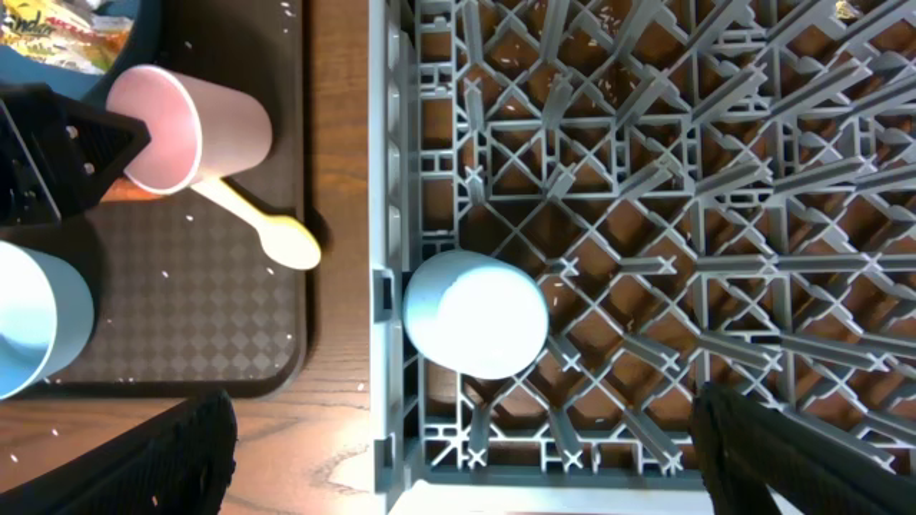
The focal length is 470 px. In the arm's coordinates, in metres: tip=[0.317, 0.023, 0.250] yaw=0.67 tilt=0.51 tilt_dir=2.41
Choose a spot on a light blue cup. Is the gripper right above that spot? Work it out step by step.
Light blue cup: at (475, 306)
Spot straight below the gripper: (479, 348)
Error right in the picture ≈ -0.002 m
Error up in the picture ≈ 0.020 m
Picture right, in the arm's axes = (cos(yaw), sin(yaw)) = (cos(0.67), sin(0.67)) = (0.784, 0.621)
Picture up, in the arm's axes = (-sin(yaw), cos(yaw)) = (-0.621, 0.784)
Move = error right * picture right + error up * picture up = -0.002 * (0.784, 0.621) + 0.020 * (-0.621, 0.784) = (-0.014, 0.014) m
Target = tip + move = (0.317, 0.023) + (-0.014, 0.014) = (0.303, 0.037) m
Length of the move = sqrt((-0.014)^2 + 0.014^2) = 0.01980 m
Lined up (within 0.02 m)? 0.01980 < 0.02, so yes
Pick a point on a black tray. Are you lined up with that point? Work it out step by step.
Black tray: at (202, 329)
Spot straight below the gripper: (479, 348)
Error right in the picture ≈ -0.229 m
Error up in the picture ≈ -0.005 m (measured in the arm's xy plane; from this camera angle, the point appears above the landing spot)
Picture right, in the arm's axes = (cos(yaw), sin(yaw)) = (cos(0.67), sin(0.67)) = (0.784, 0.621)
Picture up, in the arm's axes = (-sin(yaw), cos(yaw)) = (-0.621, 0.784)
Move = error right * picture right + error up * picture up = -0.229 * (0.784, 0.621) + (-0.005) * (-0.621, 0.784) = (-0.176, -0.146) m
Target = tip + move = (0.317, 0.023) + (-0.176, -0.146) = (0.141, -0.123) m
Length of the move = sqrt((-0.176)^2 + (-0.146)^2) = 0.229 m
Lined up (within 0.02 m)? 0.229 >= 0.02, so no
